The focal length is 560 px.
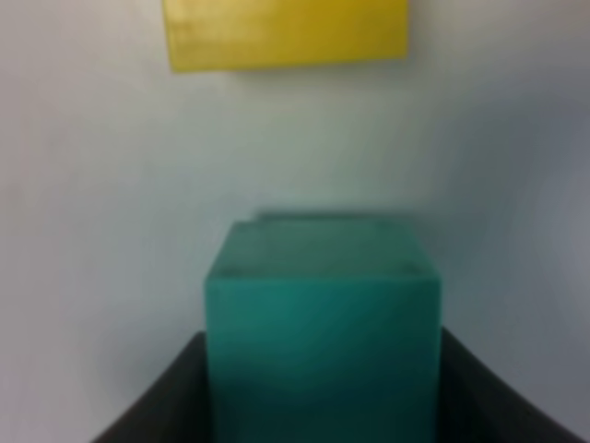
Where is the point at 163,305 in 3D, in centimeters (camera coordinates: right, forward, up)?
(-3.7, 15.5, -2.3)

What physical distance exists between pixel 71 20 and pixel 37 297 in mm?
73

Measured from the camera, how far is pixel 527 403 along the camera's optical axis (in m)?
0.10

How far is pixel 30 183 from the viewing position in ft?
0.48

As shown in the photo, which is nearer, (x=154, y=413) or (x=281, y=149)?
(x=154, y=413)

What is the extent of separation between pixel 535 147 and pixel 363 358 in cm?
7.3

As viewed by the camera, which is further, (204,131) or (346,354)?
(204,131)

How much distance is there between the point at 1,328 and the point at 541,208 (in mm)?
150

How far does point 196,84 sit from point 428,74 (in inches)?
2.24

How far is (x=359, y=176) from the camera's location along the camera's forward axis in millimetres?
145

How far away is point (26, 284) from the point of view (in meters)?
0.15

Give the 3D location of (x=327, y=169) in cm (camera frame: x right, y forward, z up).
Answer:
(0.8, 14.4, 1.4)

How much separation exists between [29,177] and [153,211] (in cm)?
3.3

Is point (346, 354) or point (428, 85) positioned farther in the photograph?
point (428, 85)

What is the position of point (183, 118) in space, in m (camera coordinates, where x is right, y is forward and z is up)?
(-0.028, 0.141, 0.026)

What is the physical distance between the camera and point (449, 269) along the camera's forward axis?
0.15 metres

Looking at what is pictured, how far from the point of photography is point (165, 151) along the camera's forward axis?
0.471 feet

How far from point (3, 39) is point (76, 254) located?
5.6cm

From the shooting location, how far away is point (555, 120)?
14.1cm

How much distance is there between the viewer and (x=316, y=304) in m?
0.11

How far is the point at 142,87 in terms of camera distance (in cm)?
13.9
